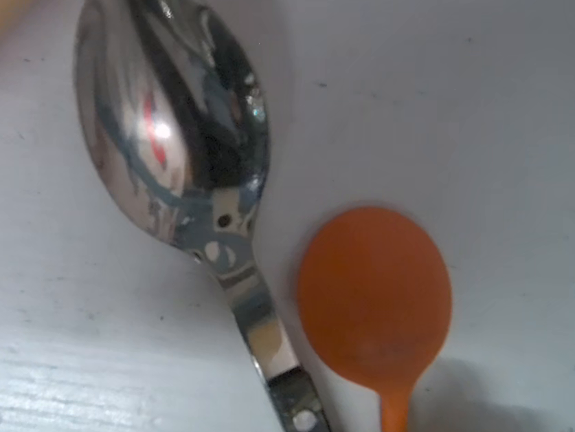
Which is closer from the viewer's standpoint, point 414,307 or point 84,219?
point 84,219

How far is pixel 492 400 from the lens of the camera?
0.156 meters

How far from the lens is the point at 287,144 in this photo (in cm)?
12.2

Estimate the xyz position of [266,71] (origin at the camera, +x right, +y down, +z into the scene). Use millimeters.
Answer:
(-6, -33, 117)

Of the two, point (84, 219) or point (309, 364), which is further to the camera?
point (309, 364)

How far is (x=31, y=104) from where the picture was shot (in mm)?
100

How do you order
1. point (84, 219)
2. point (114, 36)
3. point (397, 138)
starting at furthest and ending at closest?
point (397, 138), point (84, 219), point (114, 36)

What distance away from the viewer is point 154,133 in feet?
0.286

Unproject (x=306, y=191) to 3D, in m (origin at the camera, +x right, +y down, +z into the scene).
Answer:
(0.004, -0.006, 0.126)

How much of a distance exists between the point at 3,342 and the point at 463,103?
0.436ft

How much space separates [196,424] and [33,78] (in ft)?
0.316

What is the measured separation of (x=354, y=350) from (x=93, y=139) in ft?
0.289

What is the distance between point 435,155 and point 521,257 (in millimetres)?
39

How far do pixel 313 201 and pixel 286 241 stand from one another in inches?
0.47

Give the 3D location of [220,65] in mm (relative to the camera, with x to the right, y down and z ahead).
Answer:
(-14, -27, 92)

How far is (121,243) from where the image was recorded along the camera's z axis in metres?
0.112

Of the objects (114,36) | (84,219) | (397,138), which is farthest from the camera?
(397,138)

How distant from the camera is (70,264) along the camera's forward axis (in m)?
0.109

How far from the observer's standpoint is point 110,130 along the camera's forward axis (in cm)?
8.7

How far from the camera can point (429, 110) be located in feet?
0.434

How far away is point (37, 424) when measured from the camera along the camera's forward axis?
0.113 m

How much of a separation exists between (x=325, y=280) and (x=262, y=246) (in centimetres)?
1.9

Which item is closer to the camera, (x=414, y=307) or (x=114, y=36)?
(x=114, y=36)
